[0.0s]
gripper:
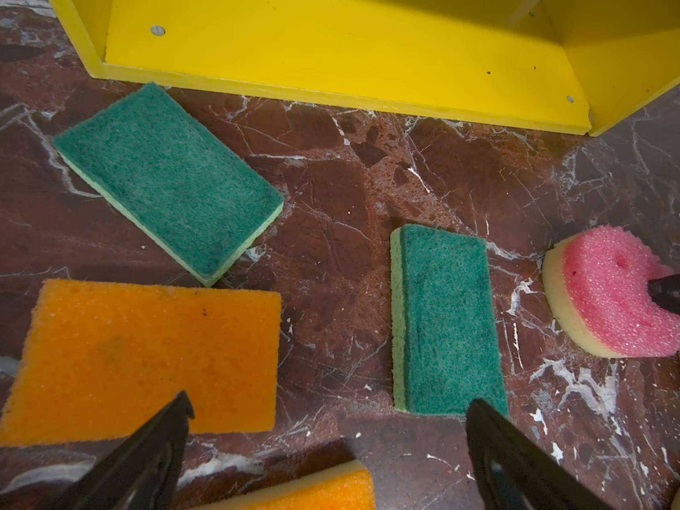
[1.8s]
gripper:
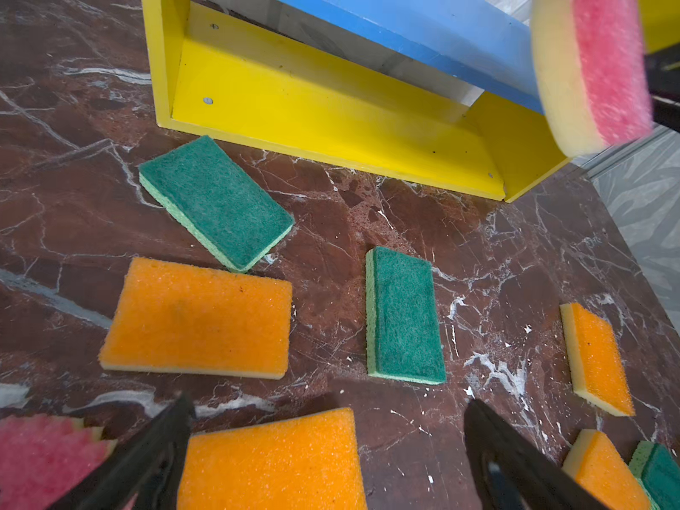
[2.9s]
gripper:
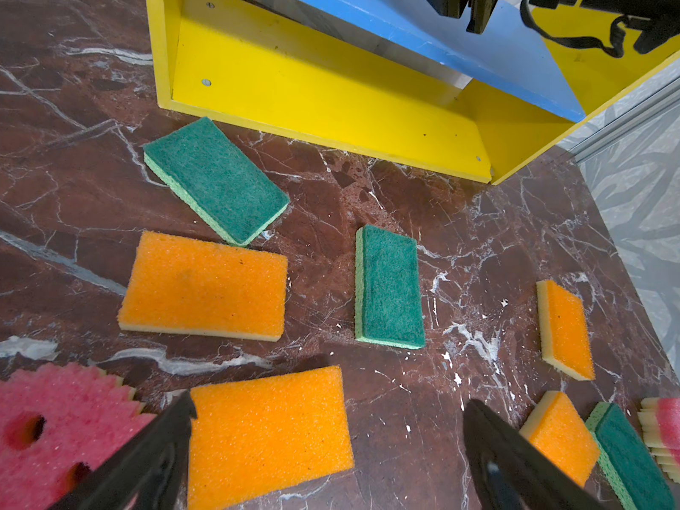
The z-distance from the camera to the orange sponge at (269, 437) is 20.3 cm.
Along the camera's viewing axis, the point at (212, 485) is 17.9 cm out.
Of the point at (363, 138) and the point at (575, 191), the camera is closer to the point at (363, 138).
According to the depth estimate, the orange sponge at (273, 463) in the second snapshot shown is 18.1 cm from the camera.
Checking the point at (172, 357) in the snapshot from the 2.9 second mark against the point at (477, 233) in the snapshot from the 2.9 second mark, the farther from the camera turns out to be the point at (477, 233) in the snapshot from the 2.9 second mark.
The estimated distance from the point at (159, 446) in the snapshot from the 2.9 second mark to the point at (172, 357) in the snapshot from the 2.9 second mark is 15.9 cm.
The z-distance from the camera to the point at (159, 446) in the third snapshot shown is 7.6 cm.
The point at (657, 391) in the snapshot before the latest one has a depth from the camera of 43.7 cm.
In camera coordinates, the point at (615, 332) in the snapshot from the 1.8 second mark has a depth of 45.8 cm.
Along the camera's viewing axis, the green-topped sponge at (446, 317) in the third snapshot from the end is 19.6 cm out.
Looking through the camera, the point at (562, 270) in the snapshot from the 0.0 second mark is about 24.0 cm away.
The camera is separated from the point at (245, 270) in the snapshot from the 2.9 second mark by 24.0 cm.
